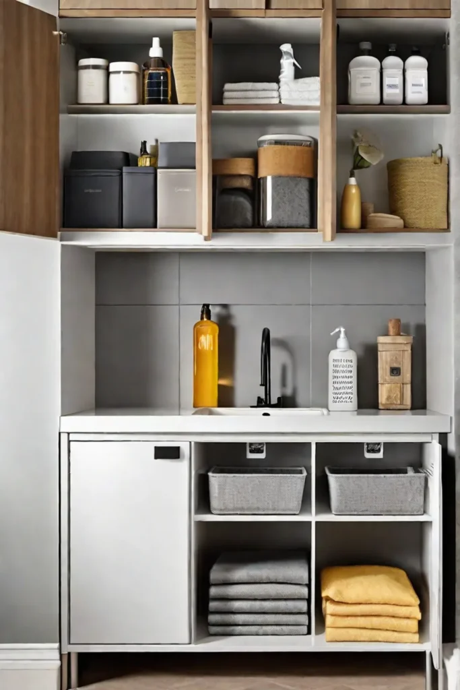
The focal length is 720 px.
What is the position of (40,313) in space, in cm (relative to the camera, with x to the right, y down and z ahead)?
(-64, -11, 242)

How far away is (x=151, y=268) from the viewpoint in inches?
112

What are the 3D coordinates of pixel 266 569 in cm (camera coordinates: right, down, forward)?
(13, 78, 252)

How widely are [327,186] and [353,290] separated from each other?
22.8 inches

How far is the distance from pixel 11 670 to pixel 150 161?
5.88 ft

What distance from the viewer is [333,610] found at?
2395 mm

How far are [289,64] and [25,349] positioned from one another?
1.33 metres

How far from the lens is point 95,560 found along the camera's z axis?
94.3 inches

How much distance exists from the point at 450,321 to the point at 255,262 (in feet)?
2.57

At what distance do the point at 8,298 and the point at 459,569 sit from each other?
175 centimetres

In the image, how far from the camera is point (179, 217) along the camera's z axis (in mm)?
2459

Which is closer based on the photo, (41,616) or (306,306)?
(41,616)

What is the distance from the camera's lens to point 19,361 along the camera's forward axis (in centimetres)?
241

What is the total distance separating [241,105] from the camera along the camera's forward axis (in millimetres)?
2457

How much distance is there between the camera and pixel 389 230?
2.46 metres

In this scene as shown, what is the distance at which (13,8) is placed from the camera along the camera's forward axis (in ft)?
7.45

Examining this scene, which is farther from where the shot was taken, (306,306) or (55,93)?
(306,306)

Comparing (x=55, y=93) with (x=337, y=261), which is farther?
(x=337, y=261)

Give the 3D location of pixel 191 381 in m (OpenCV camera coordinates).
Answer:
(-0.15, 0.14, 2.84)

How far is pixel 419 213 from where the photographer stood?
8.16ft

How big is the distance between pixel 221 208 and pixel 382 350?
2.66 ft
